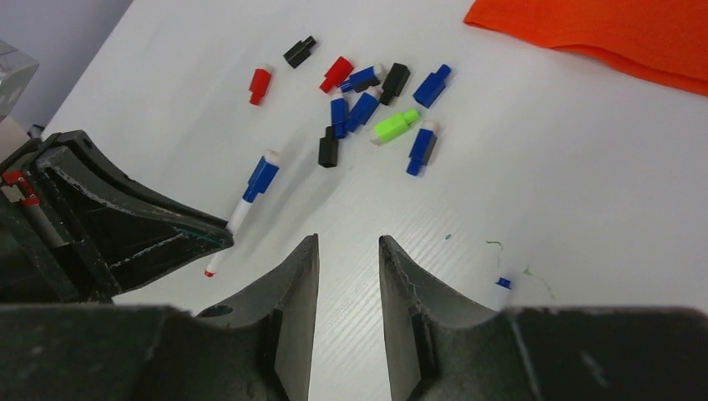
the surface at column 659, row 58 depth (cm) = 21.1
the surface at column 98, row 114 depth (cm) = 49.3
the surface at column 312, row 27 depth (cm) = 35.4
the surface at column 40, row 330 depth (cm) = 3.3
the surface at column 575, row 227 depth (cm) = 21.8
